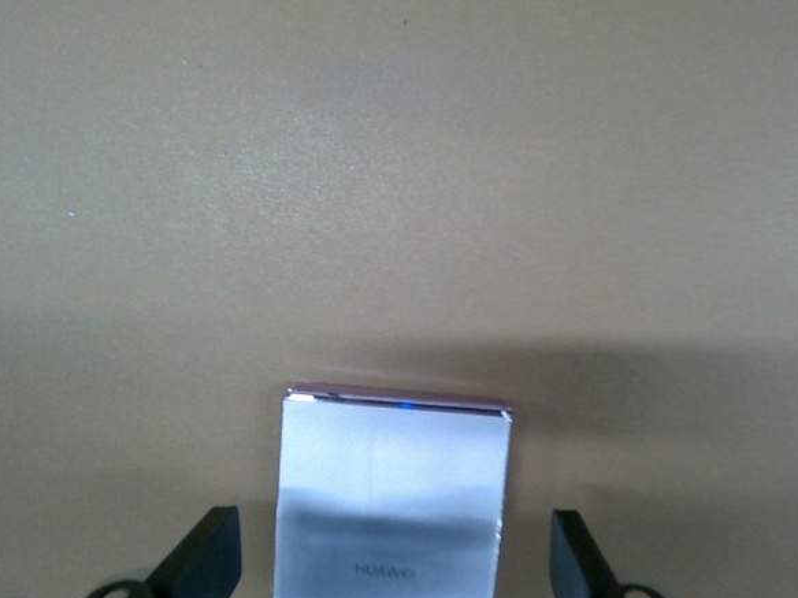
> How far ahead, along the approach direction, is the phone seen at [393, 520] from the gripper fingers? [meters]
The forward distance from the fingertips along the gripper's pointing direction to the phone seen at [393, 520] is 0.011 m.
